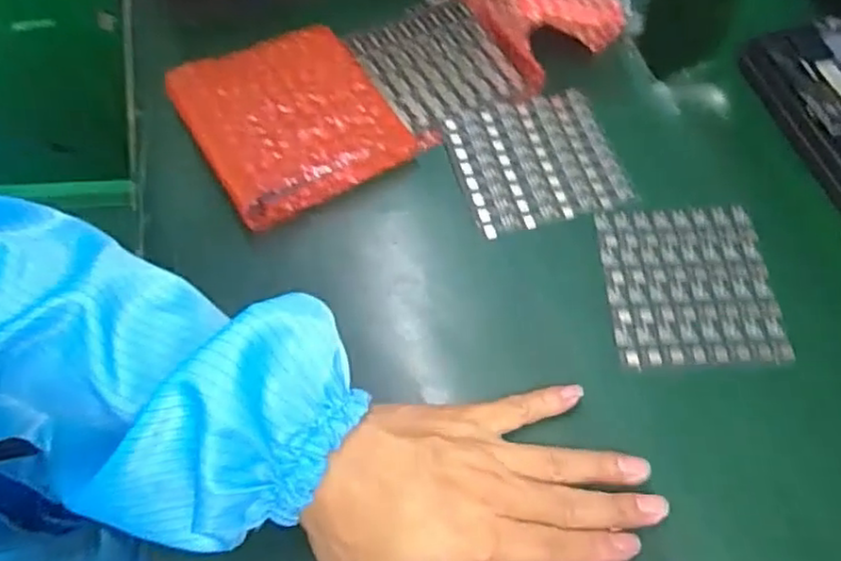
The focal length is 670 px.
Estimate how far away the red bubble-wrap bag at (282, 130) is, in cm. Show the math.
Edge pixels: (165, 76), (432, 142)
Actual size ≈ 17.4 cm
Size in pixels = sqrt((432 - 165)^2 + (142 - 76)^2) = 275 px
Depth = focal length * actual size / size in pixels = 670 * 17.4 / 275 = 42.4 cm
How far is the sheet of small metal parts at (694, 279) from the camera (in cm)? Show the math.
Edge pixels: (596, 219), (794, 360)
Actual size ≈ 13.9 cm
Size in pixels = sqrt((794 - 596)^2 + (360 - 219)^2) = 243 px
Depth = focal length * actual size / size in pixels = 670 * 13.9 / 243 = 38.3 cm
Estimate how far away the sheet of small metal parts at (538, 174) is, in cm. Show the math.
Edge pixels: (460, 181), (610, 143)
Actual size ≈ 10.0 cm
Size in pixels = sqrt((610 - 460)^2 + (181 - 143)^2) = 155 px
Depth = focal length * actual size / size in pixels = 670 * 10.0 / 155 = 43.2 cm
